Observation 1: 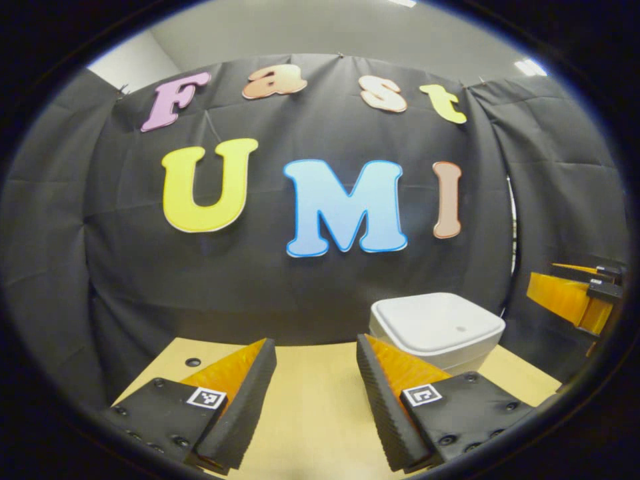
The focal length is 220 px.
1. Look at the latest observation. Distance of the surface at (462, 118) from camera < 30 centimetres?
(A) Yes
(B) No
B
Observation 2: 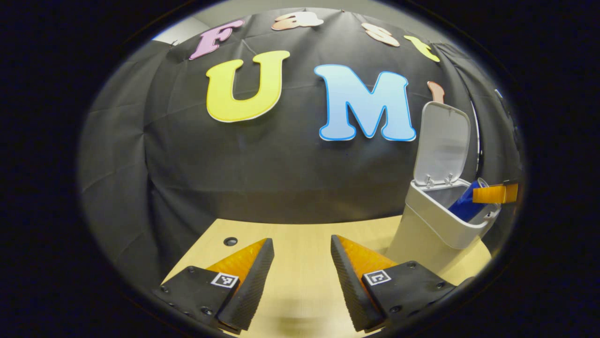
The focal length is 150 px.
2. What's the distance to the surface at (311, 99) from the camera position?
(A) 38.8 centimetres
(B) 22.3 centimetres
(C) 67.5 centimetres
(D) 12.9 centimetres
A
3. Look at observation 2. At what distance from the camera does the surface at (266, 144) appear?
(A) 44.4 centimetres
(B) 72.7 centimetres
A
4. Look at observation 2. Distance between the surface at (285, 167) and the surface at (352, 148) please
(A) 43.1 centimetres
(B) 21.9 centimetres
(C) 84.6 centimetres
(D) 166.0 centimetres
B
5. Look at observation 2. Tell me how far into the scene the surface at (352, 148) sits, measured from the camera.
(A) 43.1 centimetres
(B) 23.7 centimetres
A
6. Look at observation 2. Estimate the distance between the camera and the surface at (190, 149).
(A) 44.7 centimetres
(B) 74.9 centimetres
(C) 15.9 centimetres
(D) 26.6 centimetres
A
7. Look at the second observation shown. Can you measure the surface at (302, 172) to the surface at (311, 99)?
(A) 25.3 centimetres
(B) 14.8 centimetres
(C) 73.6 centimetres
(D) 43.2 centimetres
A
